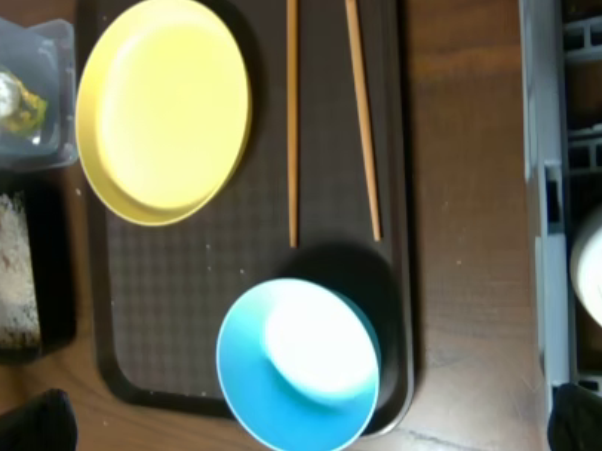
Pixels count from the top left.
Toward which side of the frame must the light blue bowl located at 298,349 be moved to get to the yellow plate located at 163,101? Say left or right. Return JSON.
Answer: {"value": "left"}
To place the light blue bowl located at 298,349 at the yellow plate located at 163,101, would a person move it down or up in the picture? Return JSON.
Answer: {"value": "up"}
